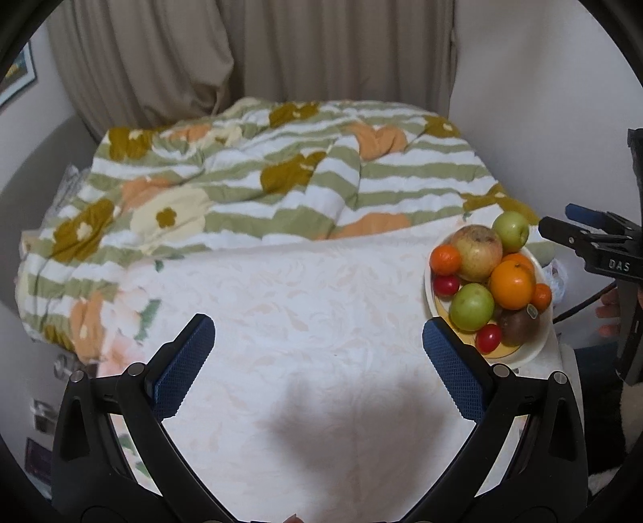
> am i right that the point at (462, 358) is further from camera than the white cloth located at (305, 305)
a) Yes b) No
b
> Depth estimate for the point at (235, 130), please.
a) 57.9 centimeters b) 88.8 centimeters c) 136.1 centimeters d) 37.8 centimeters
b
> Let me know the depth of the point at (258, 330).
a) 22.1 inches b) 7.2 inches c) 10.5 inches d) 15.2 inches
c
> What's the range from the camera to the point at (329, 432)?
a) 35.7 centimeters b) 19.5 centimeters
b
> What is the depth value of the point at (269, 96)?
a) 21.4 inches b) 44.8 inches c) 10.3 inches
b
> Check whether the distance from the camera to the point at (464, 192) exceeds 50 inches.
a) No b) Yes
a
